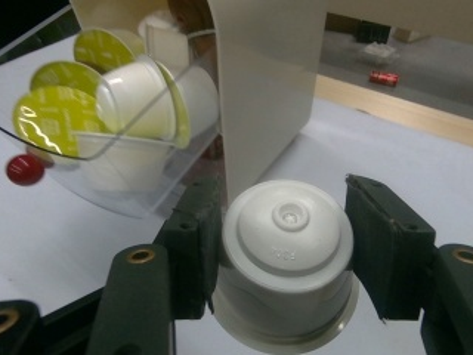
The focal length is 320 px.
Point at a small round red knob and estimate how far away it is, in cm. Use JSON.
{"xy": [24, 166], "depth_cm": 16.6}
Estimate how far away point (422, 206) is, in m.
0.307
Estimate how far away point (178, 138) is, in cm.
18.5
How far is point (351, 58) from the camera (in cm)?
198.7
